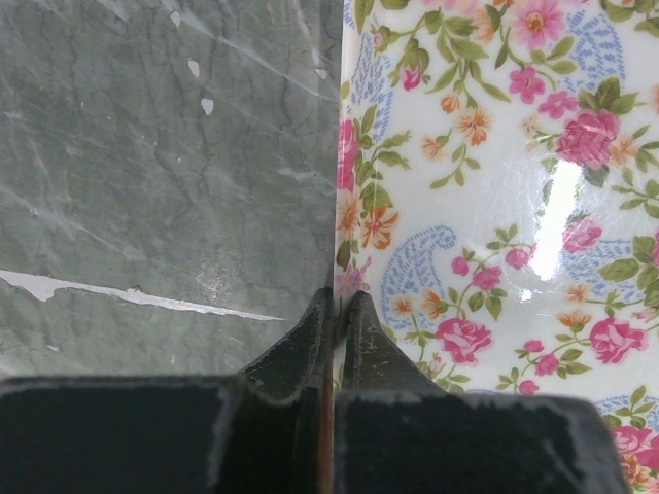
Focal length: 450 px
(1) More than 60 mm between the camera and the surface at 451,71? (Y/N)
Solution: Y.
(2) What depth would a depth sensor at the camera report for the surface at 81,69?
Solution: The camera is 135 mm from the surface at 81,69.
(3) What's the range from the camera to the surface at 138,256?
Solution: Close to 156 mm.
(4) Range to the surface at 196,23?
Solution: The surface at 196,23 sits about 127 mm away.
